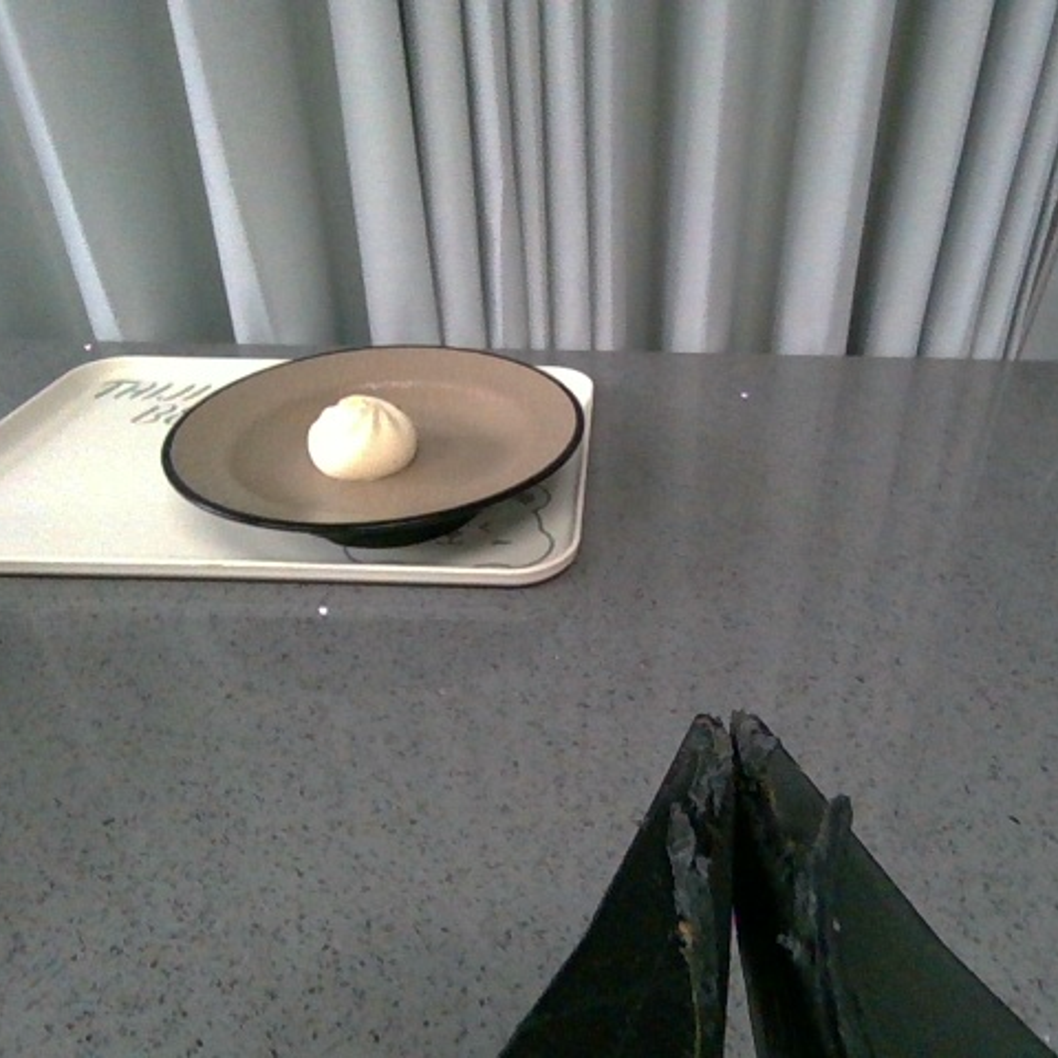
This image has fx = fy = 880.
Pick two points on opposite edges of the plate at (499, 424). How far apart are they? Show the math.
Actual span ~ 21.9 cm
Opposite edges: (164, 446), (576, 446)
Span in the image = 576 - 164 = 412 px
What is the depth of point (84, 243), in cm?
67.4
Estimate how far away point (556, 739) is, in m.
0.36
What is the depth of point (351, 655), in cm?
40.0
